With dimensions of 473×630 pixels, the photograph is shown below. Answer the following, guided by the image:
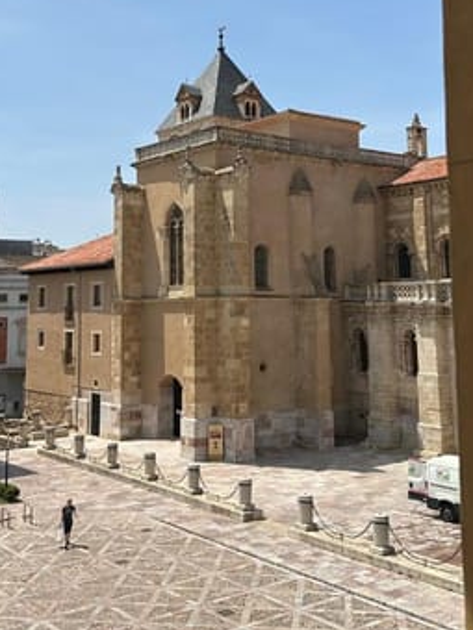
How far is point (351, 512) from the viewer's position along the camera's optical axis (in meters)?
21.3

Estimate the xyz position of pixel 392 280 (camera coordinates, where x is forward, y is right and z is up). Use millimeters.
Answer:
(33126, 6548, 1509)

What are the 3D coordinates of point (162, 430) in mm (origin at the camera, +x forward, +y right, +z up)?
(32386, -3043, -4631)

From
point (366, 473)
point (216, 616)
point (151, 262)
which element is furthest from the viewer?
point (151, 262)

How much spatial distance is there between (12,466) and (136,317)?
7.52 metres

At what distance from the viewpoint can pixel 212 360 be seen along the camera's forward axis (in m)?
28.5

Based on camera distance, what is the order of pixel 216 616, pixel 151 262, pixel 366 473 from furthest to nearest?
1. pixel 151 262
2. pixel 366 473
3. pixel 216 616

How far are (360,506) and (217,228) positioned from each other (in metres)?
11.5

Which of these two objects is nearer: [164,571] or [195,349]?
[164,571]

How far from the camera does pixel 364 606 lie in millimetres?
15021

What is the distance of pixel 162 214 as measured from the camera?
31.3 metres

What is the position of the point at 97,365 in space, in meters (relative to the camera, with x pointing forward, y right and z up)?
(34.51, -6.14, -2.19)

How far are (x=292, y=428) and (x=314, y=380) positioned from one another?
199 centimetres

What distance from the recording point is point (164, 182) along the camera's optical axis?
3125 centimetres

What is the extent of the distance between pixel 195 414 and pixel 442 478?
988 cm

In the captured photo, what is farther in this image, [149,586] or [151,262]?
[151,262]

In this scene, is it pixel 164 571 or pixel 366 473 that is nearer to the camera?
pixel 164 571

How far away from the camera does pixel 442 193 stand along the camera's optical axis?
31.4 m

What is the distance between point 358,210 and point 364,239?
127cm

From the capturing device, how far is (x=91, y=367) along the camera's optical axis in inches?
1372

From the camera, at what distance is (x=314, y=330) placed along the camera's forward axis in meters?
30.0

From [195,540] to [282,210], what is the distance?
48.5ft

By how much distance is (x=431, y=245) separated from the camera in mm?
31725
